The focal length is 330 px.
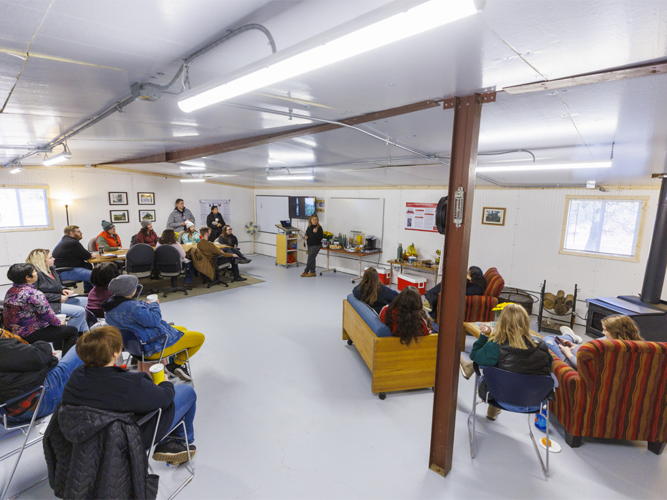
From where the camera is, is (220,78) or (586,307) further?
(586,307)

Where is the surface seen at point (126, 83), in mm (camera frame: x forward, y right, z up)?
(2130, -1324, 1072)

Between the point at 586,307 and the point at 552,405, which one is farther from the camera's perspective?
the point at 586,307

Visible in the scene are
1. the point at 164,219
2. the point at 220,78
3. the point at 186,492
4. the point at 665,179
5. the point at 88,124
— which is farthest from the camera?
the point at 164,219

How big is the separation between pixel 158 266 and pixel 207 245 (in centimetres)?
99

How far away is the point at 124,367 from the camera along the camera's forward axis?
1963 millimetres

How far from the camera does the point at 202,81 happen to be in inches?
81.5

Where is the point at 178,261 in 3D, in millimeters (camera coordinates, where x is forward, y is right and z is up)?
(6234, -2913, -218)

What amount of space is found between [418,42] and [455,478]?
279 centimetres

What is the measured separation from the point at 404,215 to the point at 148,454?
6559mm

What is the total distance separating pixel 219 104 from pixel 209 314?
3761 mm

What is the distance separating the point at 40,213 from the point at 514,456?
9.81 m

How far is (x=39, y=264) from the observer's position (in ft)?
12.4

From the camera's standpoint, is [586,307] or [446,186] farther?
[446,186]

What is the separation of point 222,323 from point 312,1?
4.65m

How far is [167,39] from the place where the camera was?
4.87 feet

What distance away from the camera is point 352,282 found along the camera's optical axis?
779cm

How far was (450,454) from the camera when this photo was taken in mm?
2417

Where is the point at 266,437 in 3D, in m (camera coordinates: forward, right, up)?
(2.71, -0.55, -1.55)

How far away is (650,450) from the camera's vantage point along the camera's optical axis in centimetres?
266

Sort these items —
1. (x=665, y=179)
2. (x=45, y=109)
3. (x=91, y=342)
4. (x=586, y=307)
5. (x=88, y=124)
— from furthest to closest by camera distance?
(x=586, y=307), (x=665, y=179), (x=88, y=124), (x=45, y=109), (x=91, y=342)

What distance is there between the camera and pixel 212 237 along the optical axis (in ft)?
29.6

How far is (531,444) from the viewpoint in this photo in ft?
8.88
